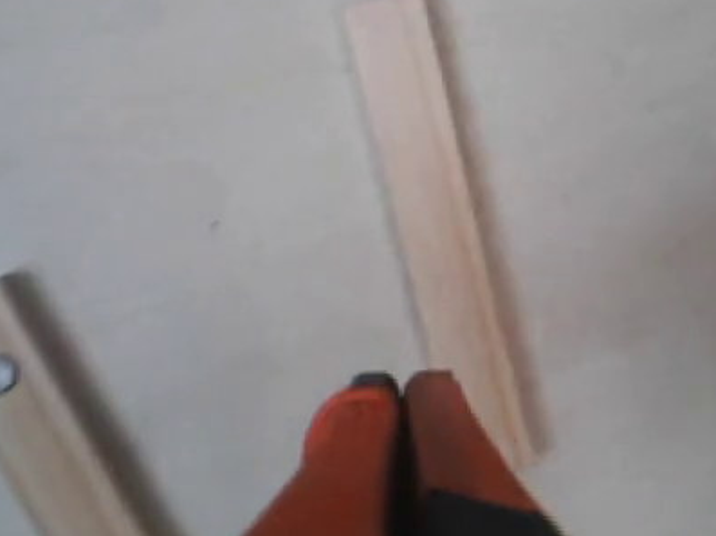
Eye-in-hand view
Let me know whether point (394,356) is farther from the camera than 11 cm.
yep

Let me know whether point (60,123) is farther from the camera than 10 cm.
yep

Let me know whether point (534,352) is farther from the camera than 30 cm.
nope

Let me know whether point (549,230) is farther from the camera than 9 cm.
yep

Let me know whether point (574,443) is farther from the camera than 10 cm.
yep

